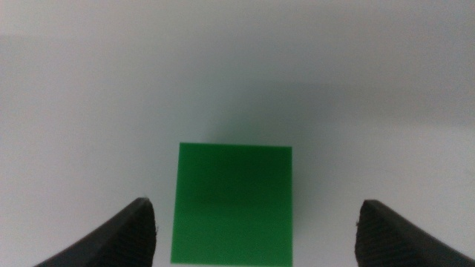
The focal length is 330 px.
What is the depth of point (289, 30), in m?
0.21
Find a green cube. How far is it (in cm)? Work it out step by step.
Position in the image: (234, 202)
Edges: (175, 203), (292, 207)
Size in pixels = √((292 − 175)² + (207 − 203)²) = 117 px
True size ≈ 4.9 cm
Distance = focal length × true size / size in pixels = 330 × 4.9 / 117 = 13.8 cm
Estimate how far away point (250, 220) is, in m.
0.14
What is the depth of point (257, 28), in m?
0.21
